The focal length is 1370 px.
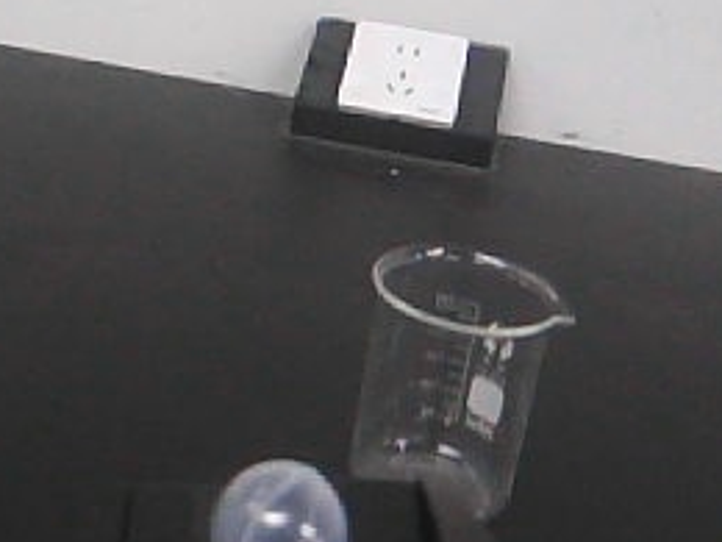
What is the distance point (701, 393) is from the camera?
70.0 cm

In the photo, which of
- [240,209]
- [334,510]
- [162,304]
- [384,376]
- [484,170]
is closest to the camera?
[334,510]

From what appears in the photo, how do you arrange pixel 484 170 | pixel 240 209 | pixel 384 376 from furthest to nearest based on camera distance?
pixel 484 170 > pixel 240 209 > pixel 384 376

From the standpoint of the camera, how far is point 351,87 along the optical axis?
97.6 centimetres

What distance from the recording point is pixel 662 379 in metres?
0.71

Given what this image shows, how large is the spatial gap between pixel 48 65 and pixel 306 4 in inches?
8.02

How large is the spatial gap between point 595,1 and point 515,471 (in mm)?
497

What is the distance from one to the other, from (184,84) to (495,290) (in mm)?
525

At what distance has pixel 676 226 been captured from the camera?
3.003ft

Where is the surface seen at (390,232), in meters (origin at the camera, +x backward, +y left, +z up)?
(-0.830, -0.018, 0.024)

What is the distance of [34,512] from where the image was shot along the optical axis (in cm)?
52.0

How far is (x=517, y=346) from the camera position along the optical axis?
20.49 inches

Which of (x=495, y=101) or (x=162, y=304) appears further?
(x=495, y=101)

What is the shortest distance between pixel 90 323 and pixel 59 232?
10.8 centimetres

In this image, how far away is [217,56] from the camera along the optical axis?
1048 mm

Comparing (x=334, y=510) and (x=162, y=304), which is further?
(x=162, y=304)

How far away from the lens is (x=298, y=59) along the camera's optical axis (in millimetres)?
1041

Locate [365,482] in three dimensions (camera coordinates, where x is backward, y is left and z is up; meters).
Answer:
(-0.119, 0.000, -0.018)

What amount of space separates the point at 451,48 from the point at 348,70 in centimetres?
8.0

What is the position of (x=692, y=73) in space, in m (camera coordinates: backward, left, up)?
(-1.011, -0.241, 0.144)

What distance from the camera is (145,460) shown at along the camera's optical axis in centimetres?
56.5

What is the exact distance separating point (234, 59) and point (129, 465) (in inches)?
21.45
